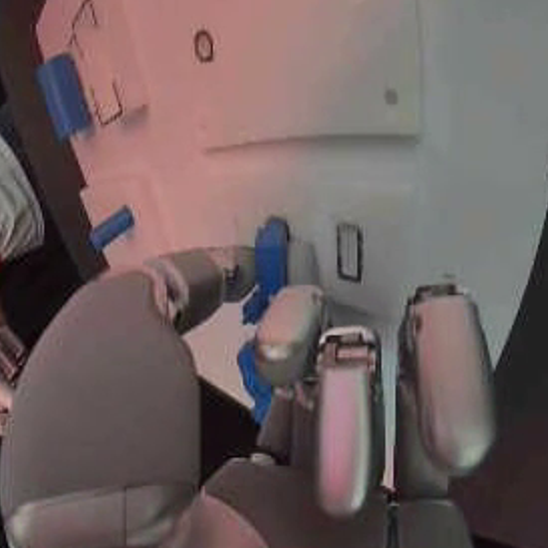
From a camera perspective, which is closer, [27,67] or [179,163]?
[179,163]

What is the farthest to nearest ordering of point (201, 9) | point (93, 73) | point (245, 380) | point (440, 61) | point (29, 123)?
point (29, 123), point (245, 380), point (93, 73), point (201, 9), point (440, 61)

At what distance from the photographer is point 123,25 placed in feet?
0.42

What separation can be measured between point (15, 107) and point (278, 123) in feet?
1.88

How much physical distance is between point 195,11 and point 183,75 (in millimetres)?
28

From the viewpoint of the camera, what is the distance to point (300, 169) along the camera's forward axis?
0.392 ft

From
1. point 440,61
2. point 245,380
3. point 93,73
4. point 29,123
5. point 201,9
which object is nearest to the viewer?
point 440,61

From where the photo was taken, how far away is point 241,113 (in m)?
0.12

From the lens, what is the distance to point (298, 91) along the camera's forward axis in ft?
0.32

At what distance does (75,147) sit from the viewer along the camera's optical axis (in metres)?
0.24

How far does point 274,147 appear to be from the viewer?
0.402ft

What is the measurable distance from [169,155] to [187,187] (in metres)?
0.02

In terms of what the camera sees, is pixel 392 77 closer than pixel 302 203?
Yes

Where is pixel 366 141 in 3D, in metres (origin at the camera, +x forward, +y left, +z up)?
(0.099, -0.035, 0.040)

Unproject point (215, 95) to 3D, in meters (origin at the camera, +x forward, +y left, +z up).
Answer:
(0.119, 0.026, 0.068)

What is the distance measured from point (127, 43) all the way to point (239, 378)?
0.25m

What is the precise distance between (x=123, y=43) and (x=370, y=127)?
5.84 inches

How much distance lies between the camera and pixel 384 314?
0.12 meters

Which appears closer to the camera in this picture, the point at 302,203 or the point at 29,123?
the point at 302,203

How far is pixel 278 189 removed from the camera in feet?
0.42

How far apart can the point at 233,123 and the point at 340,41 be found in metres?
0.06

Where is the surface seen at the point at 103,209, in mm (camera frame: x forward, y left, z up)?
(250, 175, 57)

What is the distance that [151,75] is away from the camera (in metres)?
0.14
